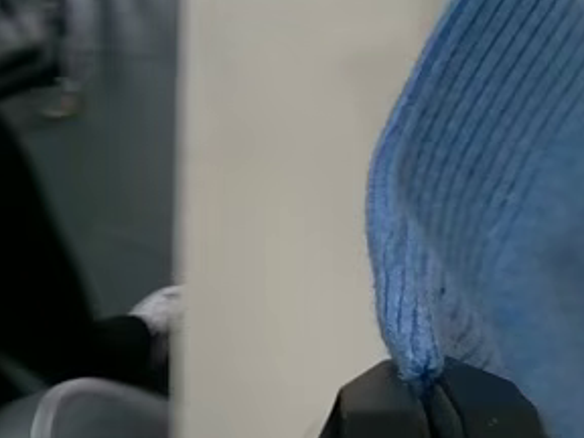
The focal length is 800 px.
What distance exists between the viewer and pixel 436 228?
4.38 inches

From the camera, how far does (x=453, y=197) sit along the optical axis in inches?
4.62

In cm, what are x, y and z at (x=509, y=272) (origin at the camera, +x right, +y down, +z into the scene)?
(3.4, 0.9, 12.2)

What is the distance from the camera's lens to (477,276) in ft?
0.38

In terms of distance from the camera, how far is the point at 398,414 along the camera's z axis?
0.235 ft

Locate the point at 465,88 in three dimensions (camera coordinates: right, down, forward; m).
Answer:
(0.026, -0.020, 0.122)

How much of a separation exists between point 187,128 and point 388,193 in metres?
0.25

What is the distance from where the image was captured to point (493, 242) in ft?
0.40

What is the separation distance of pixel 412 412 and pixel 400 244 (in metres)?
0.03

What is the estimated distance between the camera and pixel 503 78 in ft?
0.41

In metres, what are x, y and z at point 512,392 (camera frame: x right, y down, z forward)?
(0.022, 0.017, 0.076)

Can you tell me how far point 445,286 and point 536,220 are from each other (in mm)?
35

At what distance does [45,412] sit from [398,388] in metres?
0.34

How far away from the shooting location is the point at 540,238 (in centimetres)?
13.1

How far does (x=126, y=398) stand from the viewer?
410 mm

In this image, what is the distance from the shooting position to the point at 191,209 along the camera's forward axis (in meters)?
0.31
